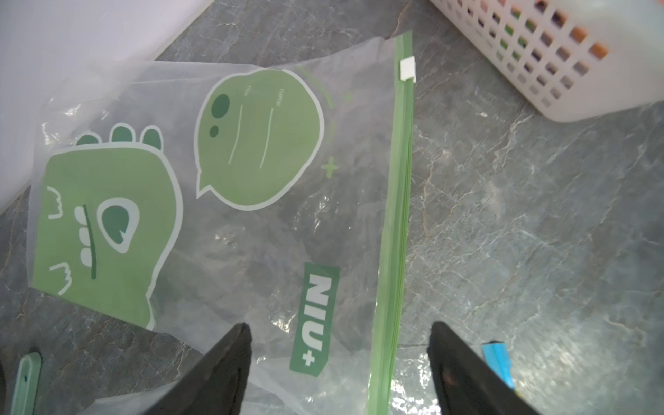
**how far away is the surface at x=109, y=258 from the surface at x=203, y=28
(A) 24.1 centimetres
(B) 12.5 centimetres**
A

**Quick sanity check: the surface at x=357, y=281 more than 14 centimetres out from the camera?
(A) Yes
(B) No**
A

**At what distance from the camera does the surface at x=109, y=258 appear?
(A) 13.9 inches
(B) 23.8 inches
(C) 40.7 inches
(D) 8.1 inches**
D

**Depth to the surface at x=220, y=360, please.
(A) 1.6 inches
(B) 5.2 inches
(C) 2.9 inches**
C

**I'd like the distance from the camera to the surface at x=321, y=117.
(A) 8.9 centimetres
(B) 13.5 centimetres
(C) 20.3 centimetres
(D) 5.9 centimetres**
C

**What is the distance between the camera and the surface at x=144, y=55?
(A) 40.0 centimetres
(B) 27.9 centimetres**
B

